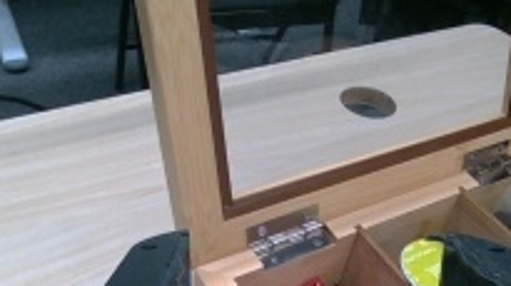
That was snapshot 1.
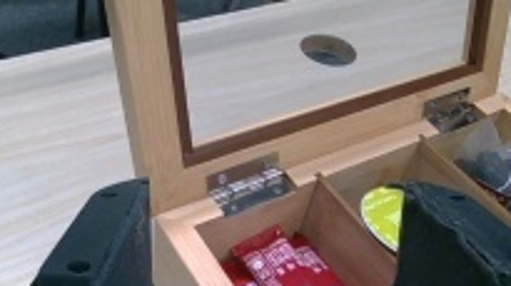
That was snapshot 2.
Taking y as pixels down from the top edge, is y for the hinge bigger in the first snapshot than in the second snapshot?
yes
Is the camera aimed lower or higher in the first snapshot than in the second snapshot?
higher
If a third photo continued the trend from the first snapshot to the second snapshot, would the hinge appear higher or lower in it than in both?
higher
